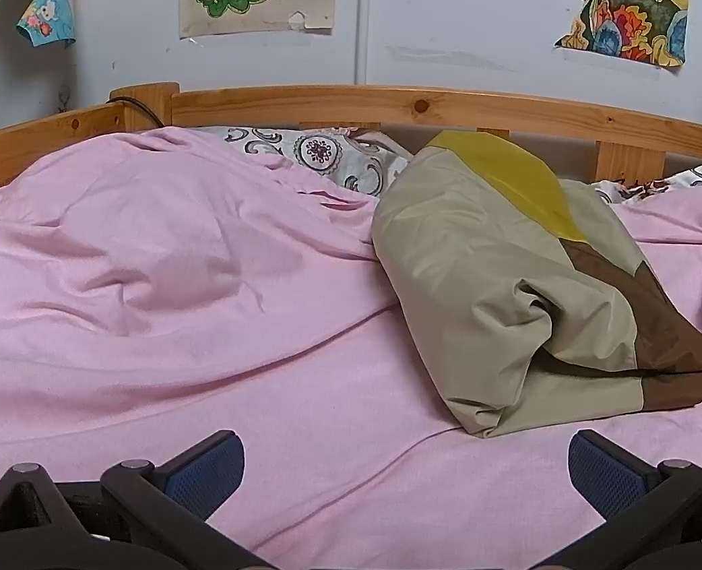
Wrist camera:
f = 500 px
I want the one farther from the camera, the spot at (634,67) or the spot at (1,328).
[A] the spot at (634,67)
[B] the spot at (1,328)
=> [A] the spot at (634,67)
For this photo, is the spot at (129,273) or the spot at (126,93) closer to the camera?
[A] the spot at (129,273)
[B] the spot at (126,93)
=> [A] the spot at (129,273)
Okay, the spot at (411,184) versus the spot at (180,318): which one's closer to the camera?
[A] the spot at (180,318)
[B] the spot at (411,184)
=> [A] the spot at (180,318)
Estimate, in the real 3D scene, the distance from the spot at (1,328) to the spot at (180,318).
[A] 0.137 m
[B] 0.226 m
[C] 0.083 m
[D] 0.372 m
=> [A] 0.137 m
